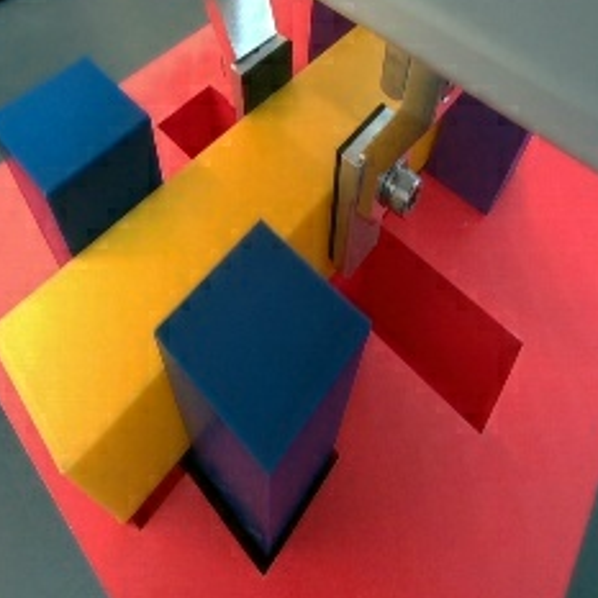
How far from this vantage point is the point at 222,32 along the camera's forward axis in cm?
12.2

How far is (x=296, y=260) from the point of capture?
82 millimetres

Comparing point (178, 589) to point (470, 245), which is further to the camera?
point (470, 245)

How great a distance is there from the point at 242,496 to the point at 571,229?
0.158m

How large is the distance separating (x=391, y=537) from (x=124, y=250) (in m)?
0.093

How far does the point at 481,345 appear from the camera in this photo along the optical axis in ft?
0.517

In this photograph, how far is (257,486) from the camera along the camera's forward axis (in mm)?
75

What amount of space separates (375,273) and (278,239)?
10.3 centimetres

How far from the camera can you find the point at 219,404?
69 mm

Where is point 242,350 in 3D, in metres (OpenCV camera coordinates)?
(-0.010, 0.007, 0.073)

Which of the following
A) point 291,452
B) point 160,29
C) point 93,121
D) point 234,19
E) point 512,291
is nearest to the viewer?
point 291,452

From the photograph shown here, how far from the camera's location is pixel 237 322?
2.97 inches

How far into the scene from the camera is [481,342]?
15.7cm

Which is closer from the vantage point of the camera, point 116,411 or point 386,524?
point 116,411

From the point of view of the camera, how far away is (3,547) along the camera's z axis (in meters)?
0.153

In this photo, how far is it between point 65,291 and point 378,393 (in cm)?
9.4

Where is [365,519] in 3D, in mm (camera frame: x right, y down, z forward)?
(19, 47, 114)

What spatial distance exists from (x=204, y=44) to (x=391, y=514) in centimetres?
19.4

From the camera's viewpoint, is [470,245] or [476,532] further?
[470,245]

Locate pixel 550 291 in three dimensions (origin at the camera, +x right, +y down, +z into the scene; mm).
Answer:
(96, -2, 155)

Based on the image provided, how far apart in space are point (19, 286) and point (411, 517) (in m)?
0.145

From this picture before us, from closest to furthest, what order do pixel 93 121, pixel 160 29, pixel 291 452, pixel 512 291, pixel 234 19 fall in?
1. pixel 291 452
2. pixel 93 121
3. pixel 234 19
4. pixel 512 291
5. pixel 160 29

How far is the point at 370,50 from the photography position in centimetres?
14.8
